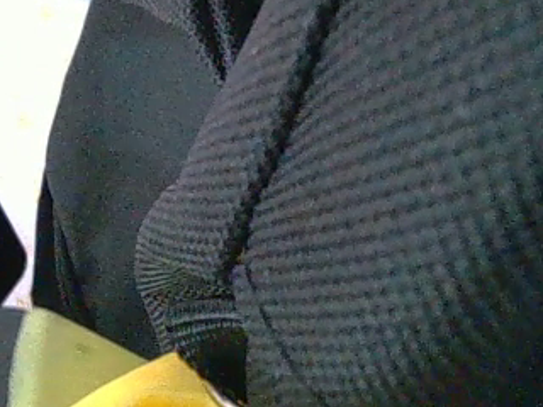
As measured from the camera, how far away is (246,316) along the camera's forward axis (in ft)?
0.208

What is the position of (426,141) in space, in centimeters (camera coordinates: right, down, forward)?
(1.1, -0.4, 4.7)

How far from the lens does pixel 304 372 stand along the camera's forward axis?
0.057m

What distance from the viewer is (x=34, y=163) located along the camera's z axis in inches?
29.44

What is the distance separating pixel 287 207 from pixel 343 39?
0.016 metres

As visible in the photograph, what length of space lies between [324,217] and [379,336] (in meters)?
0.010

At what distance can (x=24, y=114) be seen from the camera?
75.4 cm

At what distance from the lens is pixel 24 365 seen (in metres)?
0.126

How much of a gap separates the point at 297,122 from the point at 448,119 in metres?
0.016

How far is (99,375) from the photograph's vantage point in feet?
0.428

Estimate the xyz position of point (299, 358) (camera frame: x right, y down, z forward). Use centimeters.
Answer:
(0.2, 1.3, 5.8)

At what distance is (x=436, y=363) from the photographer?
0.166 feet

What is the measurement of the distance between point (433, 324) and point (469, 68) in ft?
0.061

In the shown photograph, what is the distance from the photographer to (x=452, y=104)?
45mm

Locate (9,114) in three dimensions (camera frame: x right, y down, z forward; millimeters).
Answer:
(-296, -101, 745)

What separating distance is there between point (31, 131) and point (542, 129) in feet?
2.532

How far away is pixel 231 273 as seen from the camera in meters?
0.065
